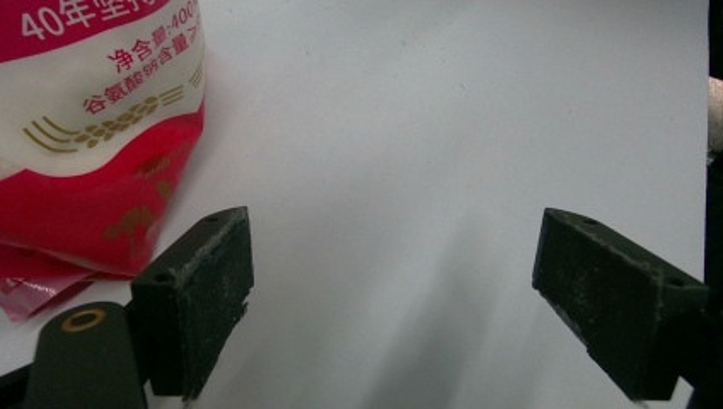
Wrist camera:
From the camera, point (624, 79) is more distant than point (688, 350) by 0.15 meters.
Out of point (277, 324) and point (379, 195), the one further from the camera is point (379, 195).
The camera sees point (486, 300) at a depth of 0.13 meters.
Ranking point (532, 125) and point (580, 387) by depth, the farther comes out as point (532, 125).
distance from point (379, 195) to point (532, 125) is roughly 0.09 meters
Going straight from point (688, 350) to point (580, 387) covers 0.07 meters.
